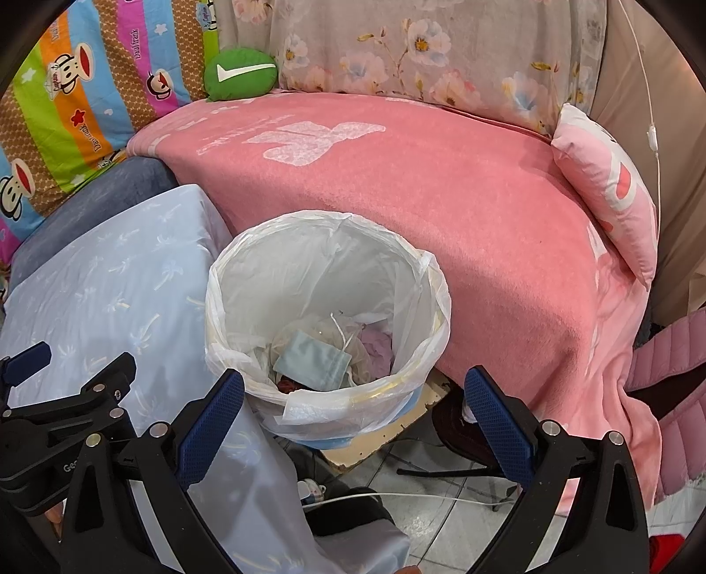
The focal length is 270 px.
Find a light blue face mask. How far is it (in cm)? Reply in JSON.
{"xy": [313, 359], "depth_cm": 37.5}
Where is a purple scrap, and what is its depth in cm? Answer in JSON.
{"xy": [377, 353], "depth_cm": 37.8}
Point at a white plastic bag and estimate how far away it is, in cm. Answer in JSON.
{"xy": [326, 247], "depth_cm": 37.2}
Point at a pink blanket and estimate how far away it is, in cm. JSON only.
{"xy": [441, 185], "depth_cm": 36.2}
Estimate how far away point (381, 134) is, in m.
0.49
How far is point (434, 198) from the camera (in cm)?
33.9
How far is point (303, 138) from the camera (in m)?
0.47
